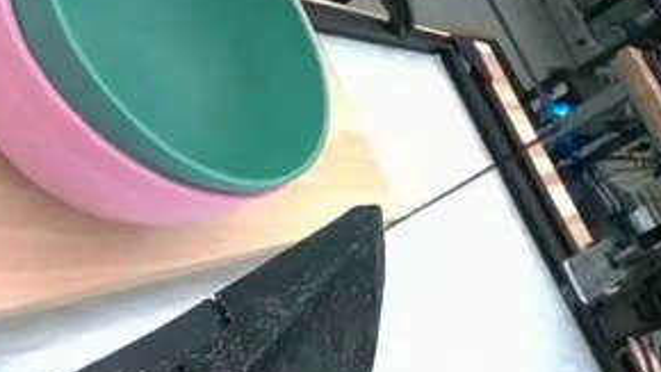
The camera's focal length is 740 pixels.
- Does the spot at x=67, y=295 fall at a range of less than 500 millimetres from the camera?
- yep
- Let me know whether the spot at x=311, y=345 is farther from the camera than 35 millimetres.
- yep
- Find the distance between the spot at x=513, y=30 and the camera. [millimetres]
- 3399 millimetres
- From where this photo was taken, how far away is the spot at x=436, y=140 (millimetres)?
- 727 millimetres
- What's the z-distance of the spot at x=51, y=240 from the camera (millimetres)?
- 325 millimetres
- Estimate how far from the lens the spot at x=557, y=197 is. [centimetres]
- 88.3 centimetres
